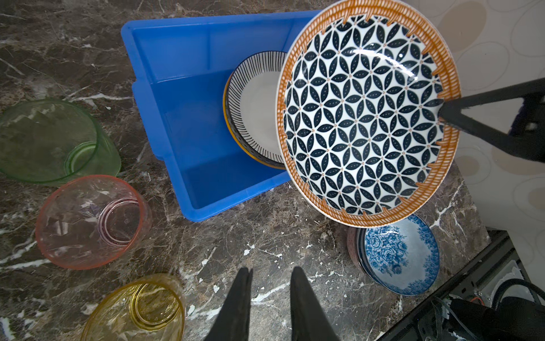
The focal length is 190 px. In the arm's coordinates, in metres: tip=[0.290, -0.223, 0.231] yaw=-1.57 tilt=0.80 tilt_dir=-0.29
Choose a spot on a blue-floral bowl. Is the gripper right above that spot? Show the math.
Blue-floral bowl: pixel (398, 253)
Where the gripper would land: (226, 248)
Offset right in the picture: about 0.285 m
Offset up in the picture: about -0.012 m
Picture right, in the arm's axes = (cos(yaw), sin(yaw)) = (cos(-1.57), sin(-1.57)) = (0.001, -1.000)
Picture up, in the arm's axes = (-sin(yaw), cos(yaw)) = (1.000, 0.001)
Move = offset right * picture right + offset up * picture up = 0.285 * (0.001, -1.000) + (-0.012) * (1.000, 0.001) = (-0.012, -0.285) m
New position = tip + move = (0.290, -0.223) + (-0.012, -0.285) = (0.278, -0.508) m
Distance to move = sqrt((-0.012)^2 + (-0.285)^2) = 0.285 m
Lined up (within 0.02 m)? 0.285 >= 0.02, so no
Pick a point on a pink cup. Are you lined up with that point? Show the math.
Pink cup: pixel (91, 221)
Where the gripper would land: (226, 248)
Offset right in the picture: about -0.172 m
Offset up in the picture: about 0.035 m
Picture right, in the arm's axes = (cos(yaw), sin(yaw)) = (cos(-1.57), sin(-1.57)) = (0.001, -1.000)
Picture up, in the arm's axes = (-sin(yaw), cos(yaw)) = (1.000, 0.001)
Move = offset right * picture right + offset up * picture up = -0.172 * (0.001, -1.000) + 0.035 * (1.000, 0.001) = (0.035, 0.172) m
New position = tip + move = (0.290, -0.223) + (0.035, 0.172) = (0.325, -0.051) m
Distance to move = sqrt(0.035^2 + 0.172^2) = 0.176 m
Lined up (within 0.02 m)? 0.176 >= 0.02, so no
